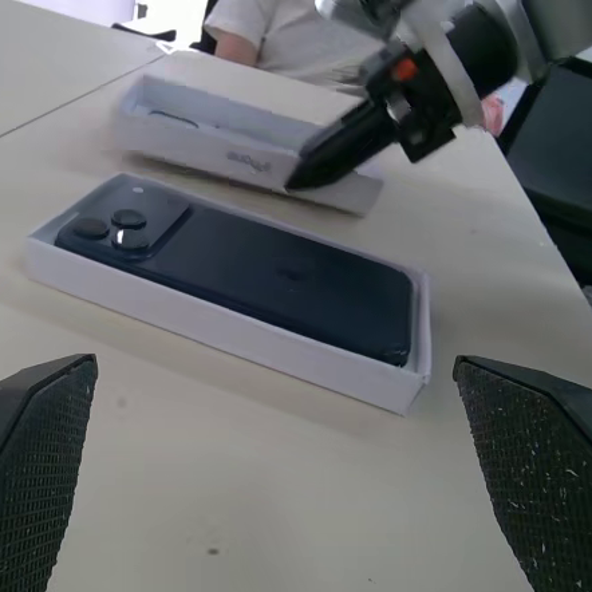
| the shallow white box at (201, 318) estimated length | 17 centimeters |
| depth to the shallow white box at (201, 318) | 21 centimeters |
